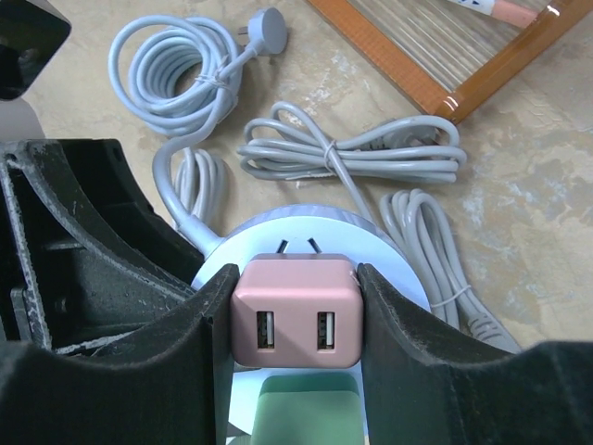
[request] What's the distance from my viewpoint to the green plug located at (310, 408)? No need to be exact.
[reply] Depth: 140 mm.
[request] What's the distance from my viewpoint to the spot at pixel (434, 46)? No need to be exact.
[reply] Depth: 322 mm.
[request] What's the distance from my viewpoint to the pink plug located at (296, 311)? No need to be exact.
[reply] Depth: 117 mm.
[request] What's the distance from my viewpoint to the spot at pixel (195, 187)? No need to be exact.
[reply] Depth: 339 mm.
[request] What's the distance from my viewpoint to the spot at pixel (32, 177)? No need to be exact.
[reply] Depth: 136 mm.
[request] What's the distance from my viewpoint to the spot at pixel (285, 413)? No need to be exact.
[reply] Depth: 139 mm.
[request] In this image, is the spot at pixel (487, 106) over 500 mm away from the camera?
[reply] no
[request] How far is the spot at pixel (367, 82) from where the picture was taken? No need to be exact.
[reply] The spot at pixel (367, 82) sits about 336 mm away.
